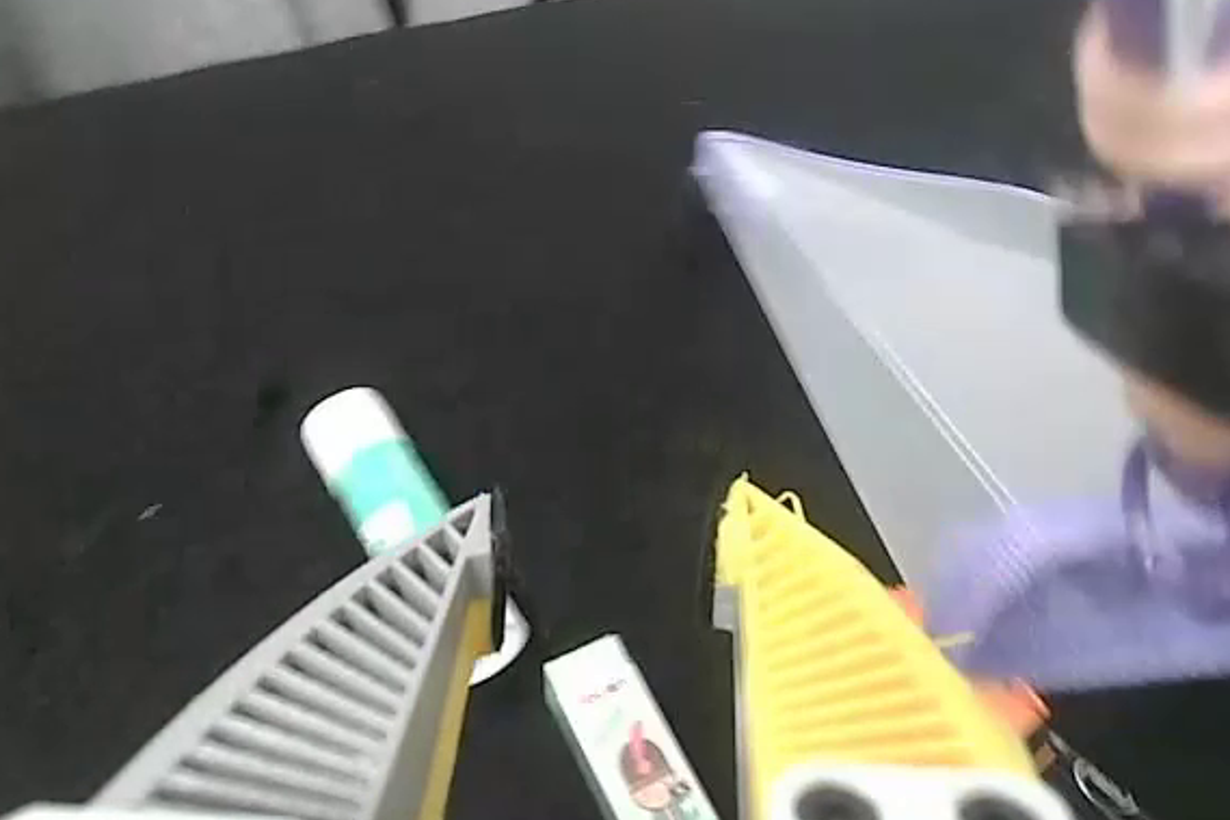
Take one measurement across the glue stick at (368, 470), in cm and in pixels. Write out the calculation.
Actual size: about 2.2 cm
Endpoints: (331, 493), (411, 444)
Size in the image = sqrt((411 - 331)^2 + (493 - 444)^2) = 94 px
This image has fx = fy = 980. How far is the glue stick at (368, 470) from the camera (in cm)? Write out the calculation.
Depth = focal length * actual size / size in the image = 980 * 2.2 / 94 = 22.9 cm
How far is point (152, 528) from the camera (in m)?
0.248
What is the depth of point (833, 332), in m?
0.295
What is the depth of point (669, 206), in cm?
34.6
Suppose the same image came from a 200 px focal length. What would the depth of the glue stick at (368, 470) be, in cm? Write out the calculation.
Depth = focal length * actual size / size in the image = 200 * 2.2 / 94 = 4.7 cm
